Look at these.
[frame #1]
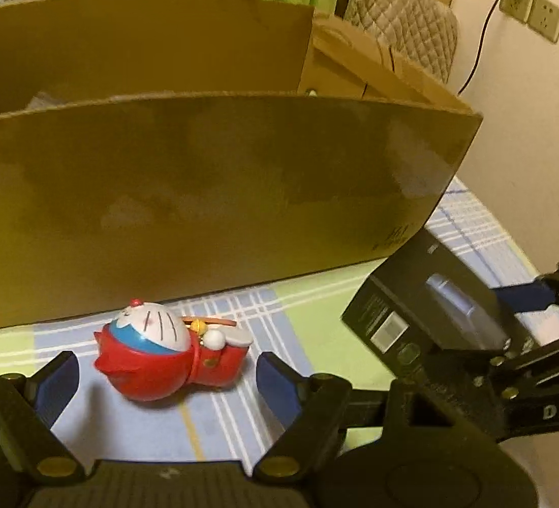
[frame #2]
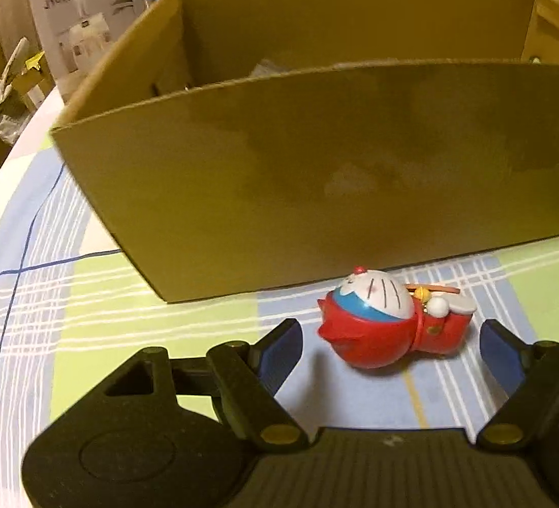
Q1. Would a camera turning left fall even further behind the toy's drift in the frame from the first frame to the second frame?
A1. yes

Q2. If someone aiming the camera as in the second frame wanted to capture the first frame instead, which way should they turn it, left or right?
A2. right

